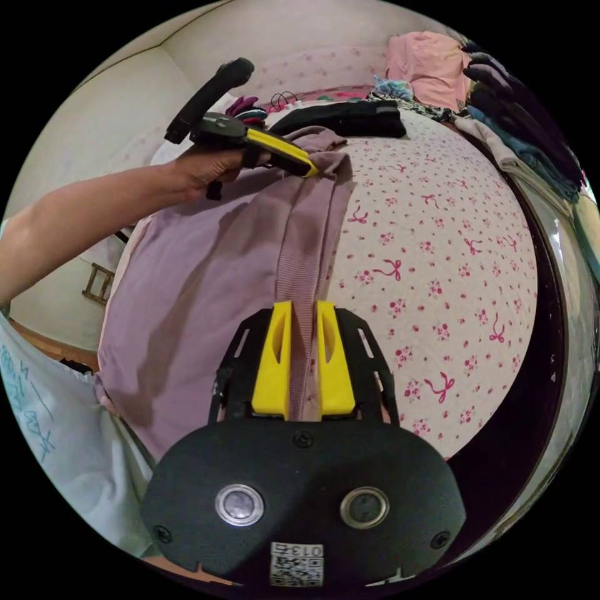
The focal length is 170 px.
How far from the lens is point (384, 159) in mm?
213

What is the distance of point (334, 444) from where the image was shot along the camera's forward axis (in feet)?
0.14

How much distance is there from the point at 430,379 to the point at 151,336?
374 mm

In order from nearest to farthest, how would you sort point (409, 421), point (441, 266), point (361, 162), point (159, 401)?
point (409, 421) → point (441, 266) → point (159, 401) → point (361, 162)

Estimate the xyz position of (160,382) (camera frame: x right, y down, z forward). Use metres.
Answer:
(-0.202, 0.109, 0.189)

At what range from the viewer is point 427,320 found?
0.443 feet

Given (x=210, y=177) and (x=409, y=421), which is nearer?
(x=409, y=421)

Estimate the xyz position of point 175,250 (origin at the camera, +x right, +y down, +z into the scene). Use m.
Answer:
(-0.239, -0.106, 0.273)

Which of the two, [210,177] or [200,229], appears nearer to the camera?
[210,177]

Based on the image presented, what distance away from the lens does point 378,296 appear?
6.12 inches

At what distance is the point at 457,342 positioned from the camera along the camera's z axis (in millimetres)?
120

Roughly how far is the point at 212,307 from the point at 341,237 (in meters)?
0.17

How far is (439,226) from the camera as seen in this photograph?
0.15 meters

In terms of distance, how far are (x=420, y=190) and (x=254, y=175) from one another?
0.27 m

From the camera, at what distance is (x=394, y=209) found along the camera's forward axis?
179mm

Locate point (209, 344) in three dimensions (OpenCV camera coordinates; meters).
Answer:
(-0.105, 0.043, 0.182)

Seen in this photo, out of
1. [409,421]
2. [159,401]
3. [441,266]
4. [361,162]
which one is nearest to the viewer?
[409,421]

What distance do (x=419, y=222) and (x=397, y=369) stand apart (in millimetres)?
165

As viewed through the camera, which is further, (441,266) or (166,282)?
(166,282)

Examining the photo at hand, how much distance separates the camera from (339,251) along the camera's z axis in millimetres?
182

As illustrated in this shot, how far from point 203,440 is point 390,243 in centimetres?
21.1

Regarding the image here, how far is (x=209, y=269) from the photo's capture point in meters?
0.22

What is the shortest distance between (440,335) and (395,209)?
154mm
